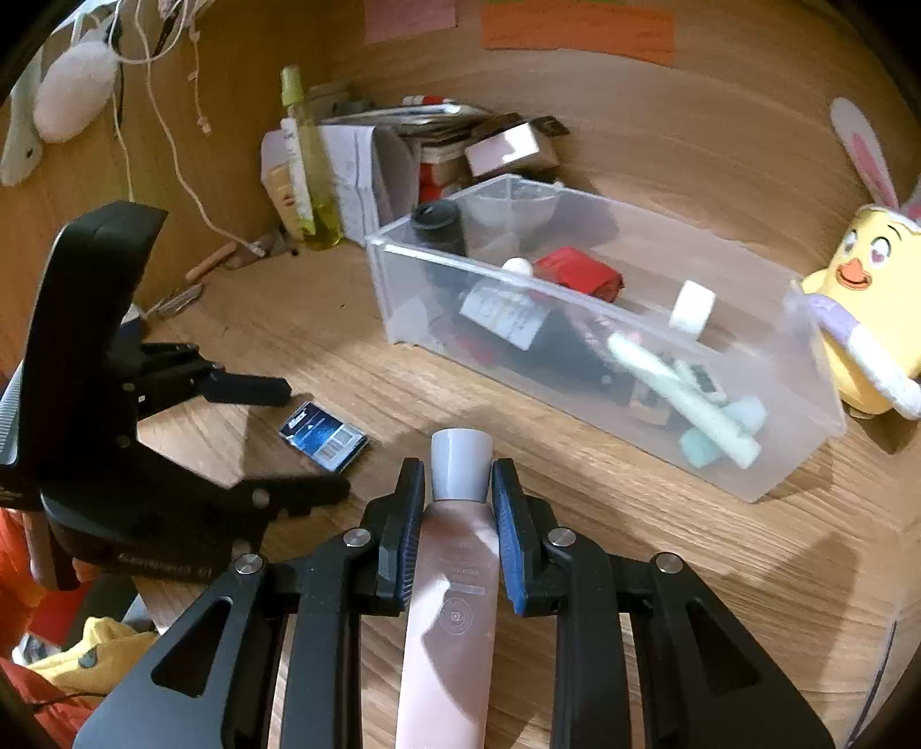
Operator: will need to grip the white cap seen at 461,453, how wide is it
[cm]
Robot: My estimate is 2.1 centimetres.
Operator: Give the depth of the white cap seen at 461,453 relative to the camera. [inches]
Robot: About 4.6 inches.
